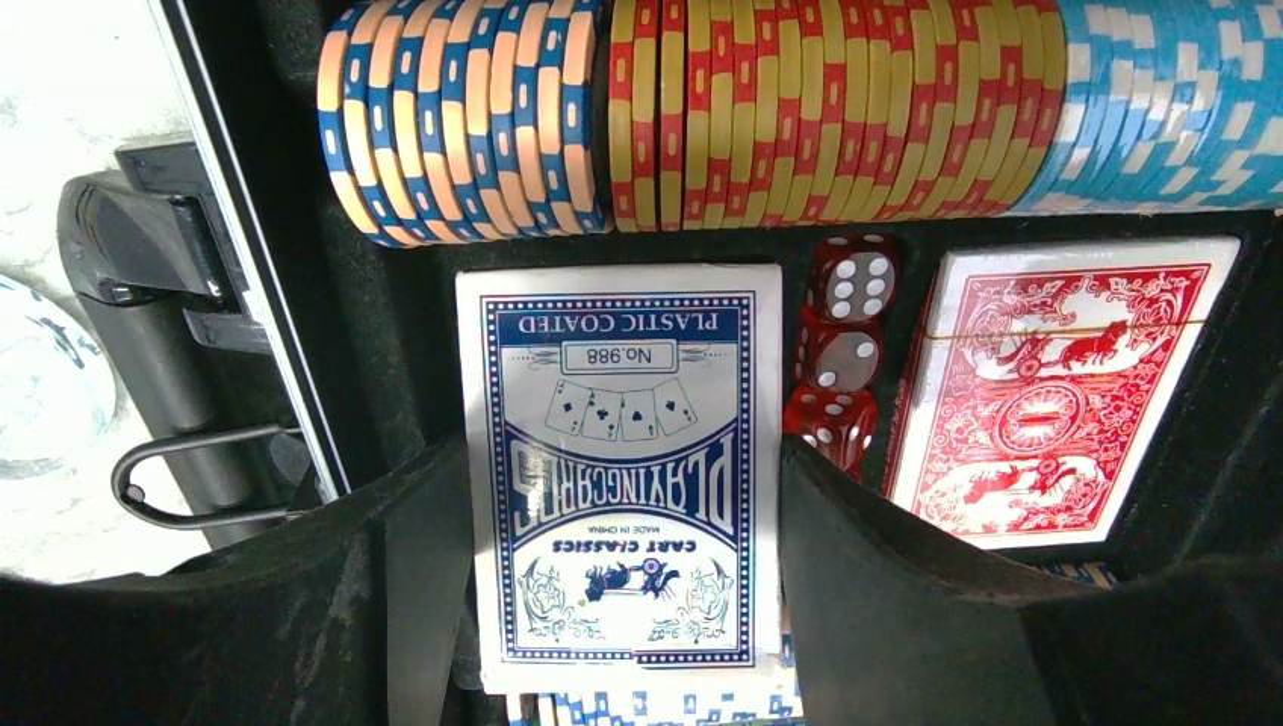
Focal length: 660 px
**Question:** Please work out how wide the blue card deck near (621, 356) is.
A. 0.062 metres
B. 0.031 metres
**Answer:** A

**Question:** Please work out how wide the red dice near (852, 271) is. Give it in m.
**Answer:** 0.018 metres

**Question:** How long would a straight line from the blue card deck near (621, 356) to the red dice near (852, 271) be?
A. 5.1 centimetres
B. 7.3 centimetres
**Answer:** A

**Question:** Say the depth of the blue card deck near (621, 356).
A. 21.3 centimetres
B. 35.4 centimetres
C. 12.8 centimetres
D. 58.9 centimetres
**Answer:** C

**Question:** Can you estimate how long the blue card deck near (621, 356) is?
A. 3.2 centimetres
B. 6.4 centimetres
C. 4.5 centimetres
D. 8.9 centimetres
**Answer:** D

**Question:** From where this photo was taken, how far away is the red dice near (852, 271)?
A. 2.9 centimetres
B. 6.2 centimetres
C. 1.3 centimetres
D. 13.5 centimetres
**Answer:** D

